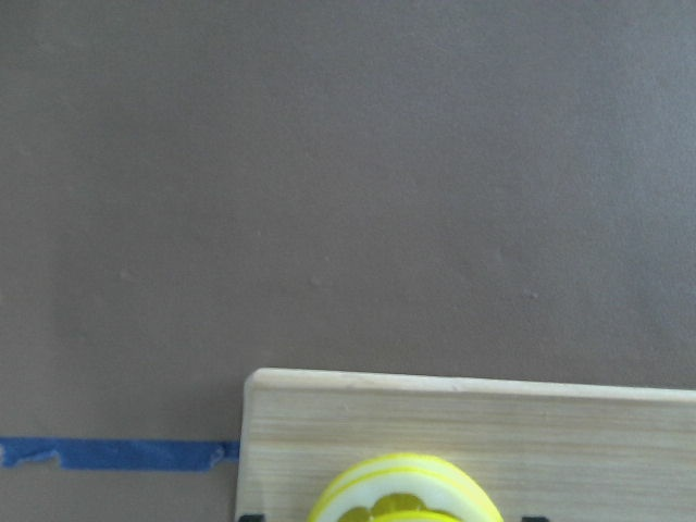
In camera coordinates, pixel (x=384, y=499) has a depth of 0.135 m.
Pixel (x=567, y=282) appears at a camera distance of 0.178 m.
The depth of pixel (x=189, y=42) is 0.182 m.
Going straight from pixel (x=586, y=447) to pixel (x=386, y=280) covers 0.083 m.
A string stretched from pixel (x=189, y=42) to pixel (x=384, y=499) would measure 0.165 m.
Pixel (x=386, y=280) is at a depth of 0.176 m.
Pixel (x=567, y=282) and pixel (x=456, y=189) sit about 0.051 m from each other.
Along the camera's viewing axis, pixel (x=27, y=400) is 0.170 m out.
